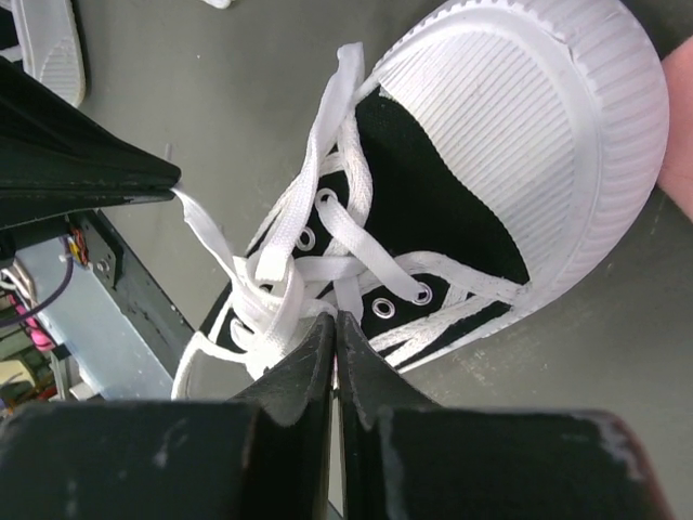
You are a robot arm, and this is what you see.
[request] How far does the white toe cap at column 541, row 130 lie from the point of view of this shot in millimetres? Leave out the unit.
[reply] 103
[request] From this vantage point, how far off is pixel column 629, row 20 in millimetres? Leave out the unit.
[reply] 99
[request] Which is further into the scene, pixel column 172, row 179 or pixel column 99, row 37?
[reply] pixel column 99, row 37
[request] Find the depth of pixel column 567, row 108. In millimetres, please. Leave out the unit.
[reply] 98
